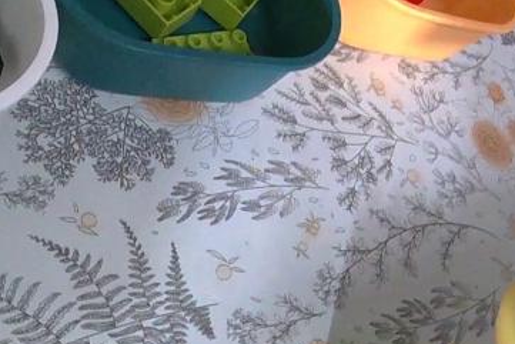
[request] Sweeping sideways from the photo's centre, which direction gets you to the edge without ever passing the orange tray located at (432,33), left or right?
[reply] left
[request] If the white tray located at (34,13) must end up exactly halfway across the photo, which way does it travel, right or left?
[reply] right
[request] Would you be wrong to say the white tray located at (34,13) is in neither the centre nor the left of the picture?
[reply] yes
